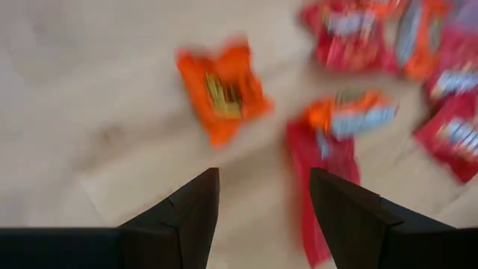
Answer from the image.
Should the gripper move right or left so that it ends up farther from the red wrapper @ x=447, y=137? Left.
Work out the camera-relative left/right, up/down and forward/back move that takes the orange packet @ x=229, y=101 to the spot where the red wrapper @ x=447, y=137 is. Right by 0.188m / down by 0.022m / forward by 0.059m.
